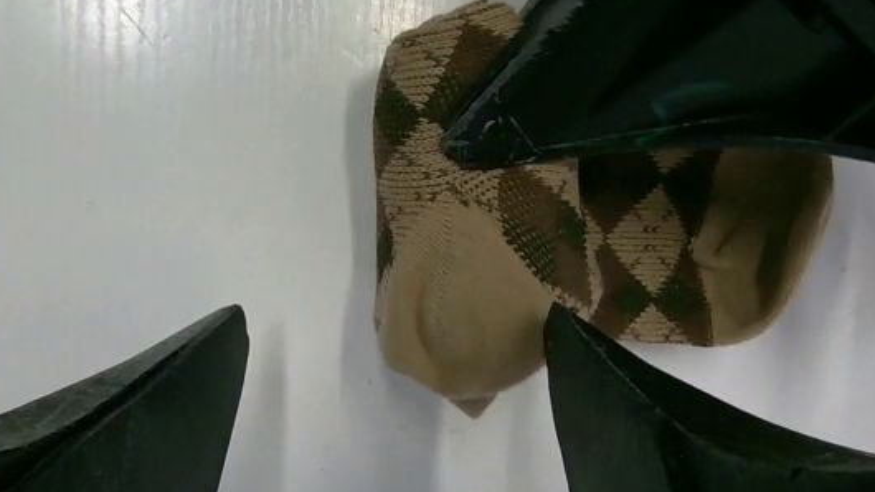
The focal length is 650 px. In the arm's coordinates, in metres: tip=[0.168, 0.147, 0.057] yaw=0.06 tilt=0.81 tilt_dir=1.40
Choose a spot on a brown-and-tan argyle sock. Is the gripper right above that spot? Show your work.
Brown-and-tan argyle sock: at (502, 230)
Spot straight below the gripper: (383, 312)
Gap right in the picture ≈ 0.028 m
Gap up in the picture ≈ 0.020 m
Picture right, in the arm's axes = (cos(yaw), sin(yaw)) = (cos(0.06), sin(0.06)) = (0.998, 0.060)
Picture up, in the arm's axes = (-sin(yaw), cos(yaw)) = (-0.060, 0.998)
Move = gap right × picture right + gap up × picture up = 0.028 × (0.998, 0.060) + 0.020 × (-0.060, 0.998) = (0.027, 0.022) m
Target = tip + move = (0.168, 0.147) + (0.027, 0.022) = (0.195, 0.169) m
Length of the move = √(0.027² + 0.022²) = 0.035 m
Lined up (within 0.02 m)? 0.035 ≥ 0.02, so no
